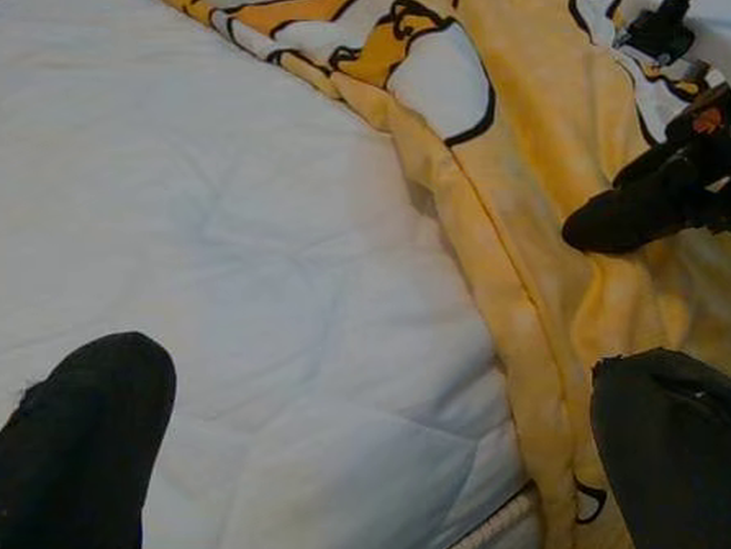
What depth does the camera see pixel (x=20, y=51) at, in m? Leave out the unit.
0.549

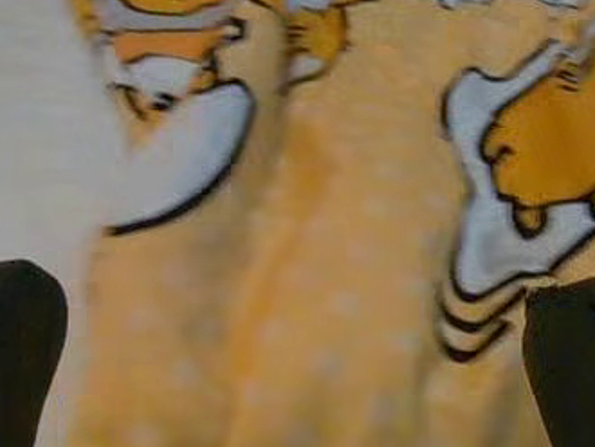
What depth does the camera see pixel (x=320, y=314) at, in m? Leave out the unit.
0.293

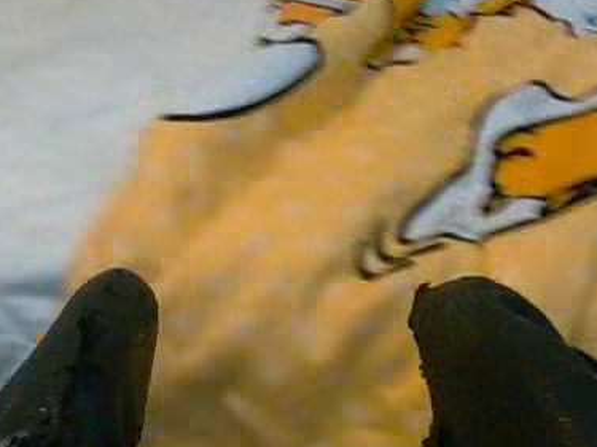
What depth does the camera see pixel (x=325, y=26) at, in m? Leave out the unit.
0.437

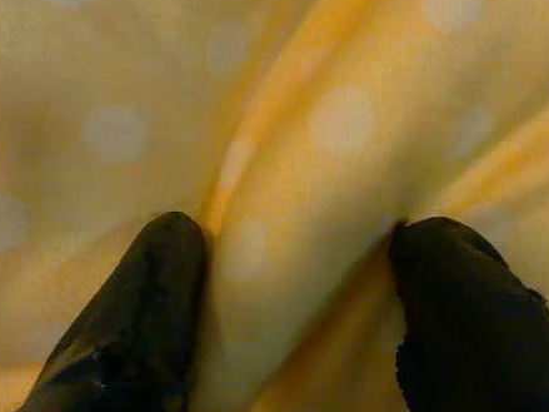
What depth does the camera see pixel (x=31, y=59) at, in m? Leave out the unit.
0.078

